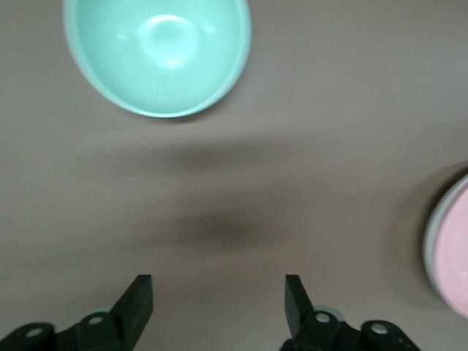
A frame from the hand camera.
Check the distance from my fingertips to the pastel pink plate at <446, 240>. (in centimetres) Leave out the unit. 31.5
how much left or right till im lined up with the blue plate at <161, 58>
(in centimetres) left: 6.0
Determine if the end effector, advanced 5 centimeters along its pointing direction, would still be short of the blue plate at <161, 58>. Yes.
wrist camera vertical offset from the tool axis to the blue plate at <161, 58>
(in centimetres) up: 16.7
